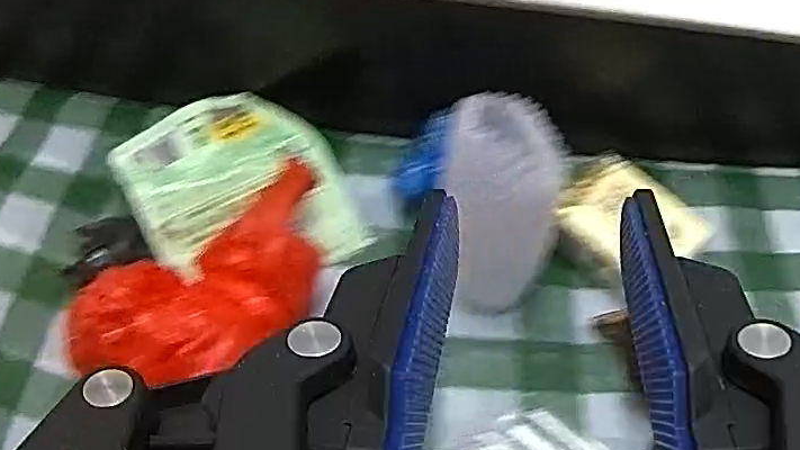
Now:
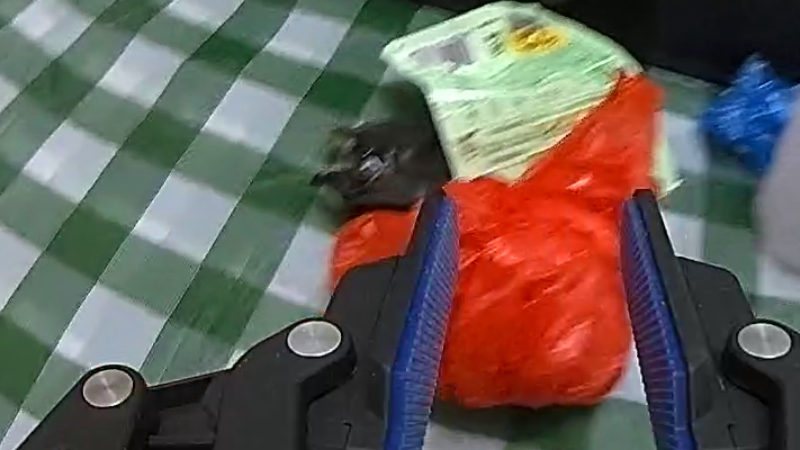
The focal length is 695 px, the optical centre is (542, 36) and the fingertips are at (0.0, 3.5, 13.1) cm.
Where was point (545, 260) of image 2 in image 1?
[183, 327]
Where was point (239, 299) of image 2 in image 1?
[17, 374]
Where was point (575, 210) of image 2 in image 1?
[232, 281]
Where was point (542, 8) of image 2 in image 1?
[250, 95]
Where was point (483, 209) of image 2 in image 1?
[128, 292]
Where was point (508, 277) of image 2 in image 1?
[148, 343]
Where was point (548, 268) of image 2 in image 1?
[185, 333]
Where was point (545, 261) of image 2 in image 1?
[183, 328]
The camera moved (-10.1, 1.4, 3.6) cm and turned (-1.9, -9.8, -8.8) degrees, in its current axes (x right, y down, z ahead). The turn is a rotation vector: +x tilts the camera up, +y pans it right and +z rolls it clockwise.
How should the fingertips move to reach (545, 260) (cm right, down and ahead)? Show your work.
In image 1: (183, 327)
Lens distortion: too large to triangulate
Depth by eye ≈ 18.5 cm
Right of the camera ≈ 0.1 cm
Down from the camera ≈ 6.2 cm
From the fingertips = (right, down, depth) − fingertips = (0.1, 6.2, 18.5) − (0.0, 3.5, 13.1) = (0.1, 2.7, 5.4) cm
Would the fingertips close on that exact spot? no
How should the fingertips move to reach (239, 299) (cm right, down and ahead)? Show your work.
In image 1: (17, 374)
Lens distortion: too large to triangulate
Depth by eye ≈ 21.2 cm
Right of the camera ≈ -10.5 cm
Down from the camera ≈ 9.1 cm
From the fingertips = (right, down, depth) − fingertips = (-10.5, 9.1, 21.2) − (0.0, 3.5, 13.1) = (-10.5, 5.6, 8.1) cm
Would the fingertips close on that exact spot? no
